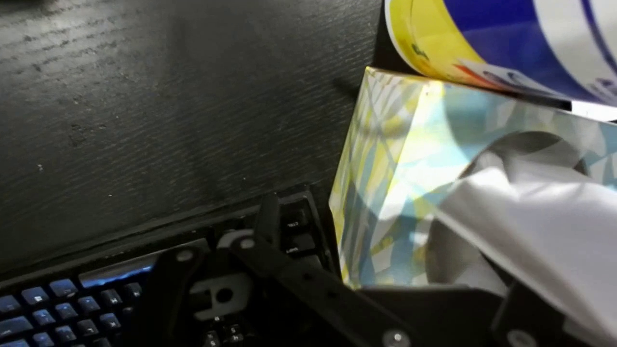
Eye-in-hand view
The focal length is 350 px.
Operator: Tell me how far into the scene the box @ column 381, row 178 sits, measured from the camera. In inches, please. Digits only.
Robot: 6
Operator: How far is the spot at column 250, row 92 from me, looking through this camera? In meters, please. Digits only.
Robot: 0.26
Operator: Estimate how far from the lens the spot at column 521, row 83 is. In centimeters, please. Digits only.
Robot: 13
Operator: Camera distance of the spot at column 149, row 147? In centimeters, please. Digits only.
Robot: 27
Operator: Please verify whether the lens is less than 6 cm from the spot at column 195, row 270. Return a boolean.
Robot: False
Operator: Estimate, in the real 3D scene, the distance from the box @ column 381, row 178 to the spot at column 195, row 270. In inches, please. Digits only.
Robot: 4
